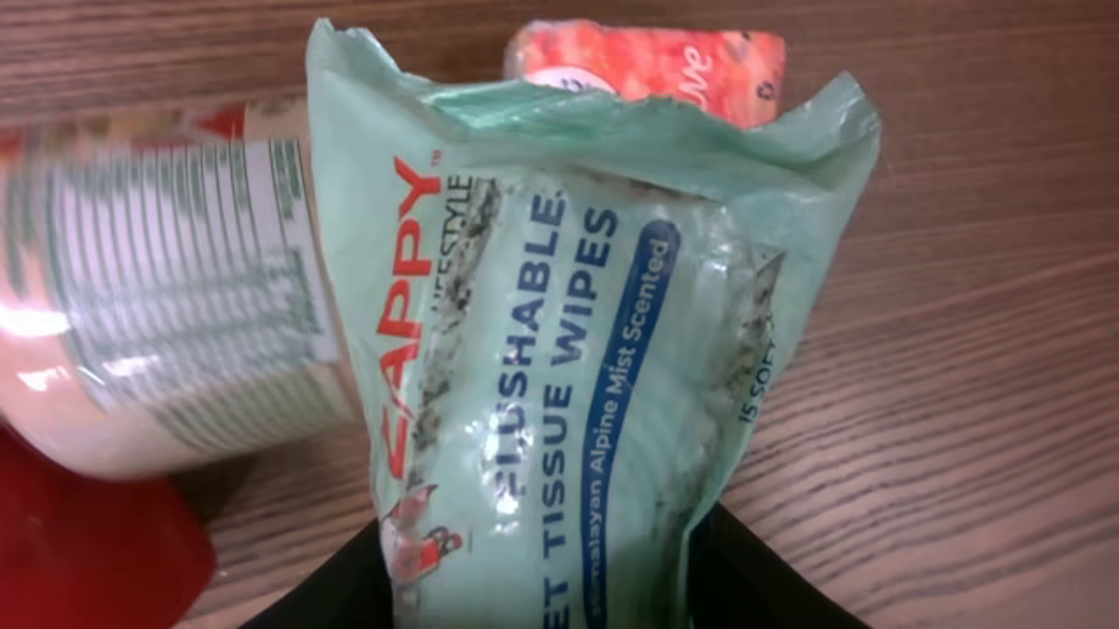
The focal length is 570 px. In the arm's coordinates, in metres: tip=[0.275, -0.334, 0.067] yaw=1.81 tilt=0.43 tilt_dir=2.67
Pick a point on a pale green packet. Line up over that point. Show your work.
Pale green packet: at (565, 229)
Going straight down, the gripper lands at: (554, 516)
Offset right in the picture ≈ -0.006 m
Offset up in the picture ≈ 0.047 m
Picture right, in the arm's axes = (cos(yaw), sin(yaw)) = (cos(1.81), sin(1.81)) = (-0.237, 0.972)
Picture up, in the arm's axes = (-sin(yaw), cos(yaw)) = (-0.972, -0.237)
Move = offset right * picture right + offset up * picture up = -0.006 * (-0.237, 0.972) + 0.047 * (-0.972, -0.237) = (-0.044, -0.017) m
New position = tip + move = (0.275, -0.334) + (-0.044, -0.017) = (0.231, -0.351) m
Length of the move = sqrt((-0.044)^2 + (-0.017)^2) = 0.047 m
Lined up already (within 0.02 m)? 0.047 >= 0.02, so no
